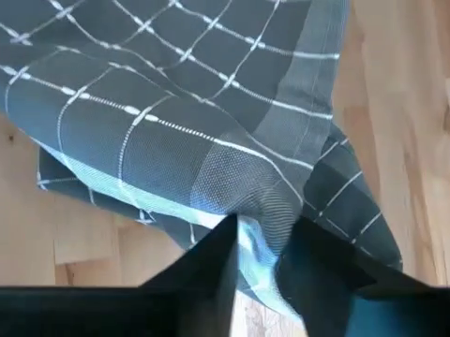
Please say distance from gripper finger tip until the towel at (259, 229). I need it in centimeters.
0.7 cm
